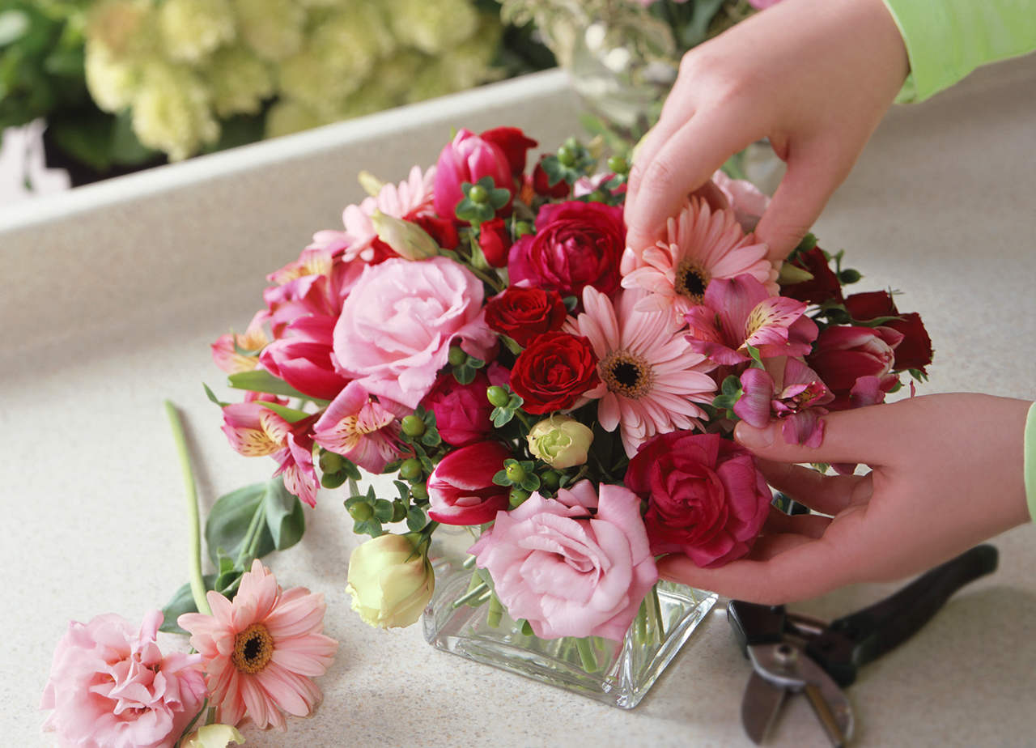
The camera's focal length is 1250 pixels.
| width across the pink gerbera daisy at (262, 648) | 7.1 cm |
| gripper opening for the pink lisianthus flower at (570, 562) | 6.9 cm |
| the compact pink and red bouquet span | 27.8 cm |
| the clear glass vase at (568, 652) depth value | 55.3 cm |
